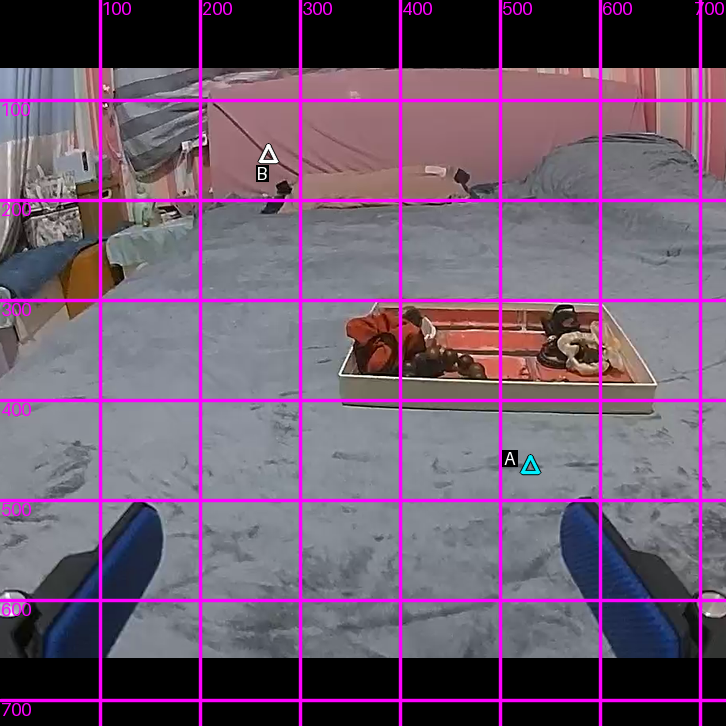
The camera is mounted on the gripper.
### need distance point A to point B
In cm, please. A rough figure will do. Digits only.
191

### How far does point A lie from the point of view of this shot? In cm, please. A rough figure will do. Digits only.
40

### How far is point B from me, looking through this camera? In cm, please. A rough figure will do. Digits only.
194

